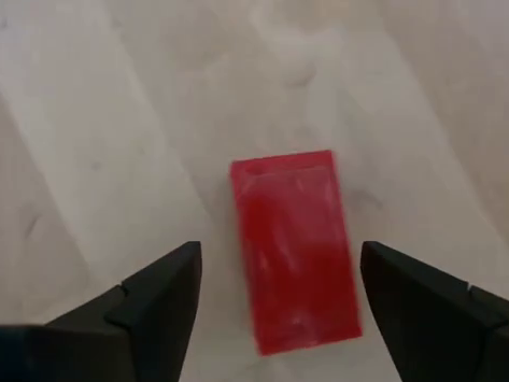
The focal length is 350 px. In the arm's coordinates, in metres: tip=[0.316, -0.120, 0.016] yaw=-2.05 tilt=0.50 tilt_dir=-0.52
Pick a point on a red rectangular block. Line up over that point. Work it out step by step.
Red rectangular block: pixel (294, 253)
Going straight down, the gripper lands at: (281, 254)
Error right in the image ≈ 0.004 m
Error up in the image ≈ 0.000 m
Image right, in the arm's axes = (cos(yaw), sin(yaw)) = (cos(-2.05), sin(-2.05)) = (-0.461, -0.887)
Image up, in the arm's axes = (-sin(yaw), cos(yaw)) = (0.887, -0.461)
Move = error right × image right + error up × image up = 0.004 × (-0.461, -0.887) + 0.000 × (0.887, -0.461) = (-0.002, -0.004) m
Target = tip + move = (0.316, -0.120) + (-0.002, -0.004) = (0.314, -0.124) m
Distance to move = √((-0.002)² + (-0.004)²) = 0.004 m
Lined up before moving (within 0.02 m)? 0.004 < 0.02, so yes
